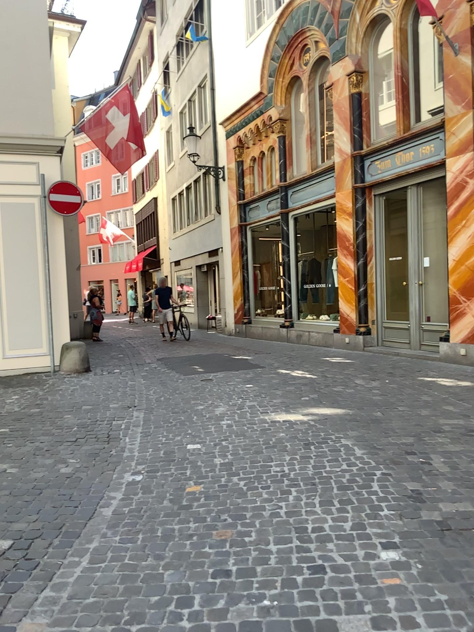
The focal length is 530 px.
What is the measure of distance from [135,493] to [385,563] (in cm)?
166

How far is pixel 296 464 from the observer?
377 cm

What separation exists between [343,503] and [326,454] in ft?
2.85

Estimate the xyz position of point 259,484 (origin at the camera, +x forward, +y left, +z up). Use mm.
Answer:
(3439, -139, -1111)

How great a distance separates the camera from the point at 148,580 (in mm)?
2404

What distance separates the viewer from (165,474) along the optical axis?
372 centimetres

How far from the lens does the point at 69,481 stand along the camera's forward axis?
12.0ft

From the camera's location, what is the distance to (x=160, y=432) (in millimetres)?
4734

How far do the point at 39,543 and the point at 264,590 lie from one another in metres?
1.31

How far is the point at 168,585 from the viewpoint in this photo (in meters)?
2.34

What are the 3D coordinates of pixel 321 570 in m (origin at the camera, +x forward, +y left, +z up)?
(2.38, -0.38, -1.16)

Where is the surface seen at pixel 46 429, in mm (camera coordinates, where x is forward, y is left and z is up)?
(4926, 1792, -1082)

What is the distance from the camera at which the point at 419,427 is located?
4.48 m

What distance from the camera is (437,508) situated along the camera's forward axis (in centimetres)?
295

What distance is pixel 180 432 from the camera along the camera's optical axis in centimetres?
471
